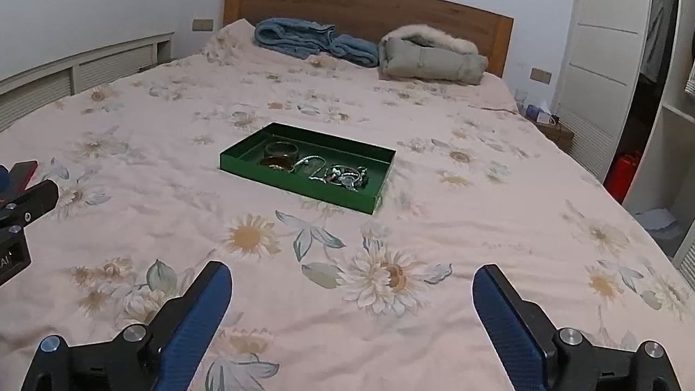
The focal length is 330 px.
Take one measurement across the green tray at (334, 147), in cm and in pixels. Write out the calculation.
Actual size ≈ 30.8 cm
Edge pixels: (235, 144), (383, 182)
Apparent size = sqrt((383 - 235)^2 + (182 - 144)^2) = 153 px
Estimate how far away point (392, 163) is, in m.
0.670
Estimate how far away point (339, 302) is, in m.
0.367
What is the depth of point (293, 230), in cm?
47.1
